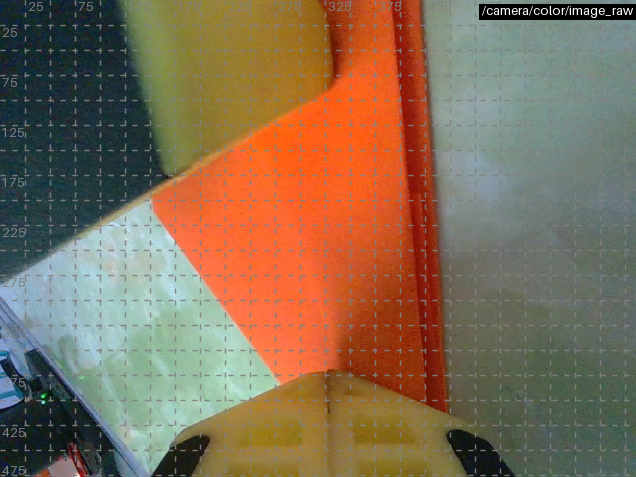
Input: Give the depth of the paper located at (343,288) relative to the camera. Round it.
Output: It's roughly 4 inches from the lens.
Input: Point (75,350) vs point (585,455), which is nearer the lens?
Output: Point (585,455) sits closer.
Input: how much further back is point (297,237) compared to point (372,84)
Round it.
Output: 1 inch behind.
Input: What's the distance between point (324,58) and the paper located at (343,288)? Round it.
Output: Somewhere around 2 inches.
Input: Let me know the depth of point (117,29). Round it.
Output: It's roughly 2 inches from the lens.
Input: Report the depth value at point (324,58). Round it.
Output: Roughly 3 inches from the viewpoint.
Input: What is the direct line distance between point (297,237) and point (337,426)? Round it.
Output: roughly 2 inches
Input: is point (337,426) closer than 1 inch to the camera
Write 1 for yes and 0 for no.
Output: 0
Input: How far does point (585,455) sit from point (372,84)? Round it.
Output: Close to 3 inches.
